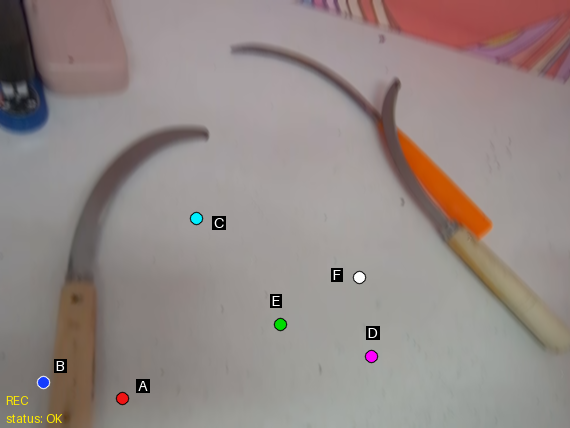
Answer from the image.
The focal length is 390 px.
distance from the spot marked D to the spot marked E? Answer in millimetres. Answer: 75
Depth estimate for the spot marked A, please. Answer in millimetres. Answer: 215
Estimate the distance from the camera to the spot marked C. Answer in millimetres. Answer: 294
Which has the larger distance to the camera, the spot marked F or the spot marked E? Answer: spot marked F
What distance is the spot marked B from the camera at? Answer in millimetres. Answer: 202
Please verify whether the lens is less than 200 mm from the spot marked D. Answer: nope
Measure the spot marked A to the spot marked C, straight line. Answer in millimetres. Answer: 130
